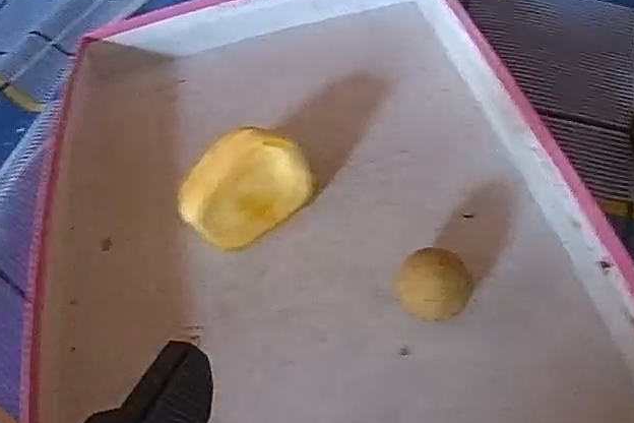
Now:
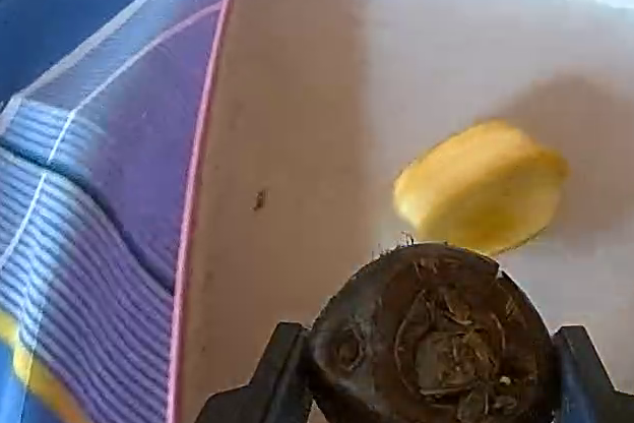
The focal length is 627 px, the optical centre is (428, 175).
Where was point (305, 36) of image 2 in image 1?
[136, 122]
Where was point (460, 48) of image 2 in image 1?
[252, 88]
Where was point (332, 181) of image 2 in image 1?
[155, 215]
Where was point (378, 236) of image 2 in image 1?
[188, 243]
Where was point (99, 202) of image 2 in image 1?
out of view
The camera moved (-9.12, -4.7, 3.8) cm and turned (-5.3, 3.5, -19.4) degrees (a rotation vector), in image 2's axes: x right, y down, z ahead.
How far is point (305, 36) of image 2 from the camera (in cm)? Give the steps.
In image 1: (136, 122)
Lens distortion: too large to triangulate
Estimated depth ≈ 22.7 cm
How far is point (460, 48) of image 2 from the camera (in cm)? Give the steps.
In image 1: (252, 88)
Lens distortion: small
Corrected for the turn = (252, 88) rotated by (5.3, -3.5, 19.4) degrees = (257, -36)
Shift in x = 257 - 460 = -203 px
Pixels from centre = 257 - 428 = -171 px
Depth = (focal length * move right - pixels from centre * move ahead) / shift = (627 * (-9.12) - (-171) * 3.8) / (-203) = (-5718.24 - (-649.8)) / (-203) = -5068.44 / (-203) = 25.0 cm
